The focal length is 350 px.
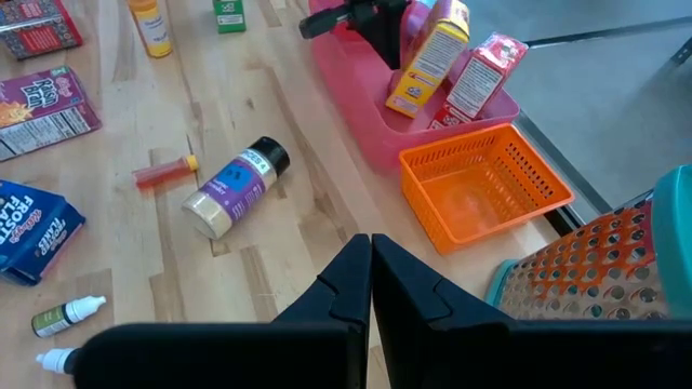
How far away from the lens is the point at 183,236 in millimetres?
345

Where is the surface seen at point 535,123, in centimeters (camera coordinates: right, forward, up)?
(101.7, 183.6, 36.7)

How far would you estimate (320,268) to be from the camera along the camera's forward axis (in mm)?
341

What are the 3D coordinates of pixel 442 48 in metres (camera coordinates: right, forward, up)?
(0.107, 0.374, 0.156)

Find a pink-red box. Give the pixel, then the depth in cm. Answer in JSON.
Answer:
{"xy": [483, 69], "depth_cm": 35.0}

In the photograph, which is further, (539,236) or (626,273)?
(539,236)

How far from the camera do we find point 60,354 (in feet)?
0.866

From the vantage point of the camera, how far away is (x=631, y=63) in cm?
226.9

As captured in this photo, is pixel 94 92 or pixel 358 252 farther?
pixel 94 92

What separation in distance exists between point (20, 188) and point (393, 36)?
0.416m

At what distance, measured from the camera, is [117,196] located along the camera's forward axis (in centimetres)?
36.1

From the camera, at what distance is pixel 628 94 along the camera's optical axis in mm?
2071

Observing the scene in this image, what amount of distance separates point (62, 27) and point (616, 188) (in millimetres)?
2030

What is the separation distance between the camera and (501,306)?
324 mm

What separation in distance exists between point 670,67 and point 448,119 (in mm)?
2859

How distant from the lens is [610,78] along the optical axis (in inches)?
84.61

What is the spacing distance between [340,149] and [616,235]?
0.286 meters

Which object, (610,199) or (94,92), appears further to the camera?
(610,199)
